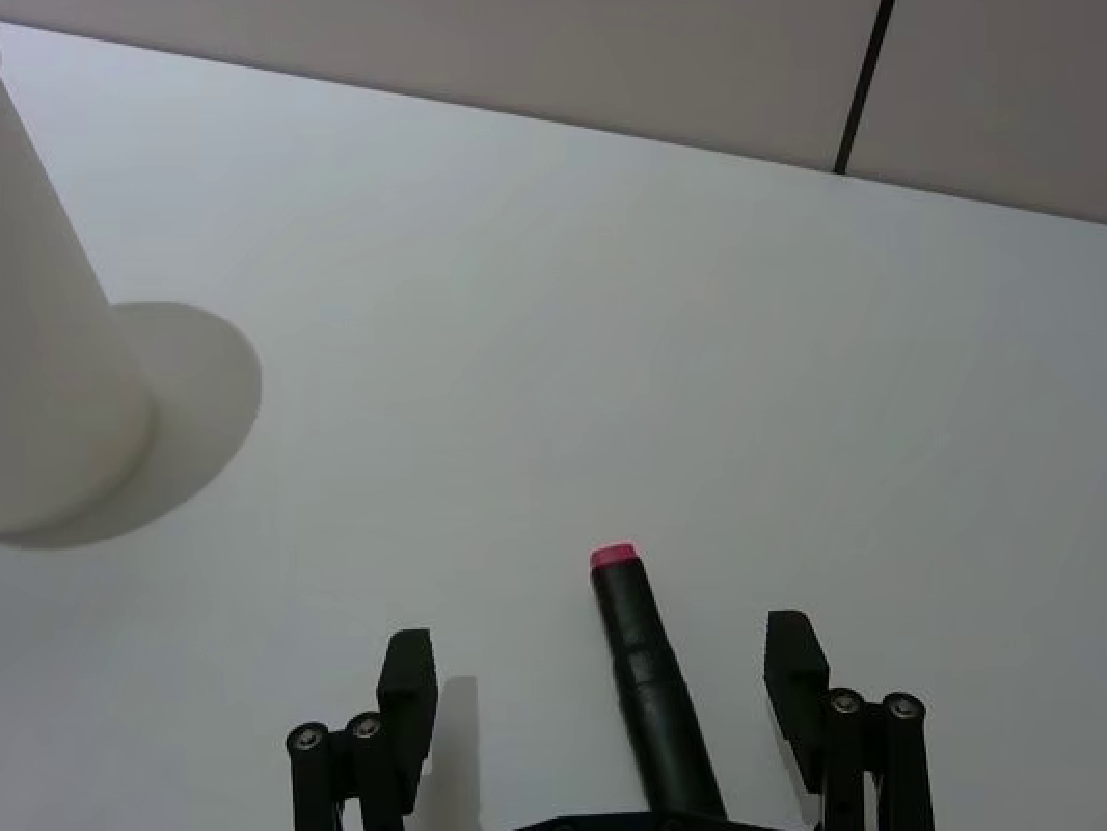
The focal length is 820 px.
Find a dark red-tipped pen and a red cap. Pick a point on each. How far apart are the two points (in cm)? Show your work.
Dark red-tipped pen: at (665, 740), depth: about 18.2 cm
Red cap: at (615, 553), depth: about 21.1 cm
Difference across the image: about 3.8 cm
Depth difference = 21.1 - 18.2 = 2.9 cm
Total distance = sqrt(difference across the image^2 + depth difference^2) = sqrt(3.8^2 + 2.9^2) = 4.8 cm
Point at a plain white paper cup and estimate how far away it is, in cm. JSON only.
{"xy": [34, 393], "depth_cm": 19.1}
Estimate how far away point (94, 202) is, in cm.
31.7
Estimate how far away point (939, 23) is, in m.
0.27
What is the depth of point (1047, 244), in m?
0.29
